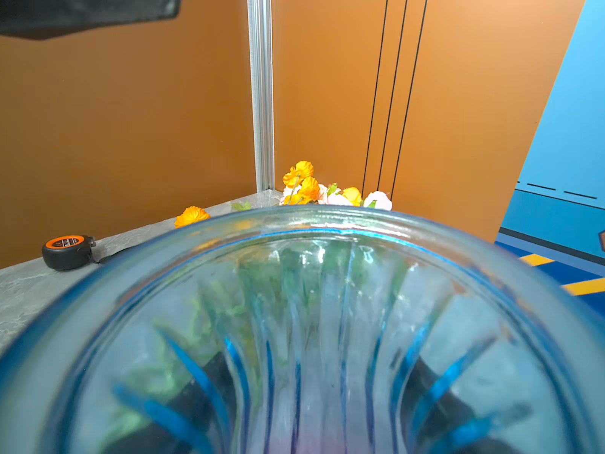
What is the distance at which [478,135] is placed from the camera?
0.406 m

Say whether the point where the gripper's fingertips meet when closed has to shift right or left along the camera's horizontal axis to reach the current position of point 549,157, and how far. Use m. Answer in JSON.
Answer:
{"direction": "right", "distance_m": 0.363}

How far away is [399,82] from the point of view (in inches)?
18.42

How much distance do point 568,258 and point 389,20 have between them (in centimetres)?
47.9

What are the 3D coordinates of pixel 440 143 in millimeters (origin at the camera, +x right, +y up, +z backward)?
(254, 144, -450)

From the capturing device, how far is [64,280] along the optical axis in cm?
40.3

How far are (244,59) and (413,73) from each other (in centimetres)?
43.6

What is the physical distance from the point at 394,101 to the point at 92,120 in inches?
22.66

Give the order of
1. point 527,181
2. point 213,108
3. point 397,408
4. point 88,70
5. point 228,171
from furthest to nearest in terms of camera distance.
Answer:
point 228,171 > point 213,108 > point 88,70 > point 527,181 > point 397,408

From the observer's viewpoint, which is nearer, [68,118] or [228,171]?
[68,118]

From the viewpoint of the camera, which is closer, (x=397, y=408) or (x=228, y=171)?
(x=397, y=408)

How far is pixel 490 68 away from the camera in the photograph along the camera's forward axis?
0.369 meters

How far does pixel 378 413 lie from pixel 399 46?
54.3 cm

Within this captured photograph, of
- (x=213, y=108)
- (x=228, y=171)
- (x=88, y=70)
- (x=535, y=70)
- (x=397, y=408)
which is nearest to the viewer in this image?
(x=397, y=408)

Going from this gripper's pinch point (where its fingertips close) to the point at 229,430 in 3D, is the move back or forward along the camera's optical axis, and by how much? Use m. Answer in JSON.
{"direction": "back", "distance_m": 0.032}

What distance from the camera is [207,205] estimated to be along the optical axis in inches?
28.26

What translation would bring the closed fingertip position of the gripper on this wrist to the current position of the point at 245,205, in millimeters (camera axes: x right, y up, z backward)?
(-151, 102, -574)

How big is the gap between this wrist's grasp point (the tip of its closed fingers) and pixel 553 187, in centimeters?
47.0

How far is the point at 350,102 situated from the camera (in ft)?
1.811

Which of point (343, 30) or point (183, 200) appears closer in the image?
point (343, 30)

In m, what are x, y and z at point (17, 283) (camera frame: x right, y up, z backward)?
(-0.414, -0.077, -0.397)

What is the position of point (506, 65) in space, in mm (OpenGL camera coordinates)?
(304, 225, -354)

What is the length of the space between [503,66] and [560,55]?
6.2 centimetres

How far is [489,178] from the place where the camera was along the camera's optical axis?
0.412m

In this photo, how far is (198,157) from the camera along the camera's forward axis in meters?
0.658

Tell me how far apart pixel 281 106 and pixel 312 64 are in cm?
14.6

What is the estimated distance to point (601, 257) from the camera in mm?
346
